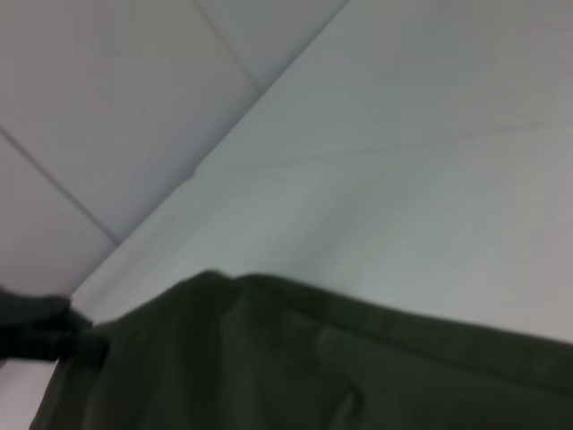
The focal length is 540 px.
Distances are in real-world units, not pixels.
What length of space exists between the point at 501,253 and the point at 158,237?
52.3cm

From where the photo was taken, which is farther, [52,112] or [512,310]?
[52,112]

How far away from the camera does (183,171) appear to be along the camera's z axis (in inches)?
36.33

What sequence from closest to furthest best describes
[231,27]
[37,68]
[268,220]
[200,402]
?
[200,402] < [268,220] < [37,68] < [231,27]

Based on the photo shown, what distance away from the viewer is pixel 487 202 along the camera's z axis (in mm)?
385

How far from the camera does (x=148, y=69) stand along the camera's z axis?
88.0 cm

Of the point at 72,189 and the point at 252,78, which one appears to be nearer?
the point at 72,189

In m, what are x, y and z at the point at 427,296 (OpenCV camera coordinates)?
(0.087, 0.051, 0.349)

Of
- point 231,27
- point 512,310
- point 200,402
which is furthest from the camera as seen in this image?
point 231,27

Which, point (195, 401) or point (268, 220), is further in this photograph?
point (268, 220)

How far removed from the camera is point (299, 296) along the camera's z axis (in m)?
0.429

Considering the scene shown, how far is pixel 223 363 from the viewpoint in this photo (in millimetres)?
415

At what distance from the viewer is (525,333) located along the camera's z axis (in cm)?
28.5

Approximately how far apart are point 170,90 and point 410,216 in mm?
599

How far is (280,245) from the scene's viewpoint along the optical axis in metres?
0.522

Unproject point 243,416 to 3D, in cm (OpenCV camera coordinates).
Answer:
(-3.2, 13.1, 36.2)

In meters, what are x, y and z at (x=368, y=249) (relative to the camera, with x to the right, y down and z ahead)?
(0.060, 0.025, 0.427)

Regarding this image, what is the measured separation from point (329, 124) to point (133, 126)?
34.8 centimetres

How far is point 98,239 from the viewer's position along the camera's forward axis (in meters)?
0.842

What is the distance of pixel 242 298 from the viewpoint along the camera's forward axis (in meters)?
0.467

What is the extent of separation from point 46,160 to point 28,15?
203 millimetres

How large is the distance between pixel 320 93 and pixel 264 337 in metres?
0.480

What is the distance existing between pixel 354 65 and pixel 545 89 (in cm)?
38.6
